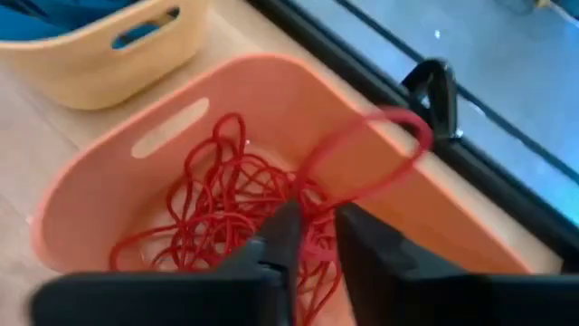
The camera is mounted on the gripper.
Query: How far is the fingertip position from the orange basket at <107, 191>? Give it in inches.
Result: approx. 4.0 inches
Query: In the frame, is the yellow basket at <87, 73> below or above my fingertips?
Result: above
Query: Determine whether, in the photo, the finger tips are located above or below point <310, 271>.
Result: above
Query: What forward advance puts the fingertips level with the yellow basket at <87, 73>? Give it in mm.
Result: approx. 73 millimeters
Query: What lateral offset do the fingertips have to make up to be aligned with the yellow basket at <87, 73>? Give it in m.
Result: 0.123 meters to the left
